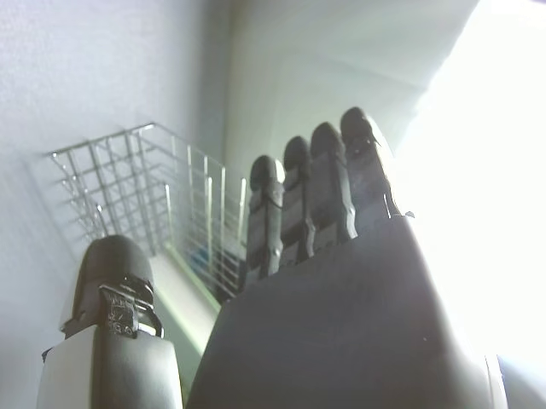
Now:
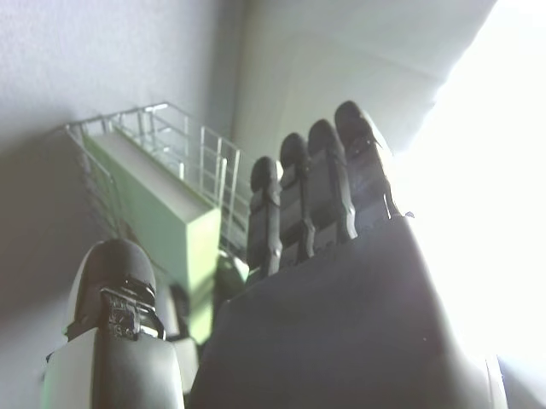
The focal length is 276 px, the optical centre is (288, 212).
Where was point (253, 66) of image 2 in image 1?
[241, 82]
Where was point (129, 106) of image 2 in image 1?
[116, 129]
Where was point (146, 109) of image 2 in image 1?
[133, 131]
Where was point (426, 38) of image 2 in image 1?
[406, 49]
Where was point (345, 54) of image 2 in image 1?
[328, 67]
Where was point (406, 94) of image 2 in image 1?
[390, 103]
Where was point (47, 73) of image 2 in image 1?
[36, 102]
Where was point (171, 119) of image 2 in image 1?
[157, 140]
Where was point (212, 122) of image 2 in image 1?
[202, 138]
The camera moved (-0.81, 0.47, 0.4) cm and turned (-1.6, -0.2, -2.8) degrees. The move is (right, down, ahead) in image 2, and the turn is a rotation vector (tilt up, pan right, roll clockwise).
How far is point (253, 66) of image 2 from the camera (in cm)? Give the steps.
Match in image 1: (241, 82)
Lens distortion: small
Corrected for the turn = (241, 82) rotated by (1.6, 0.2, 2.8) degrees = (248, 70)
Shift in x = 248 - 253 = -5 px, too small to triangulate
Depth: about 39.6 cm
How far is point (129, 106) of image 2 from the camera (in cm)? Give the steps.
Match in image 1: (116, 129)
Lens distortion: small
Corrected for the turn = (116, 129) rotated by (1.6, 0.2, 2.8) degrees = (120, 112)
Shift in x = 120 - 129 = -9 px, too small to triangulate
Depth: about 29.9 cm
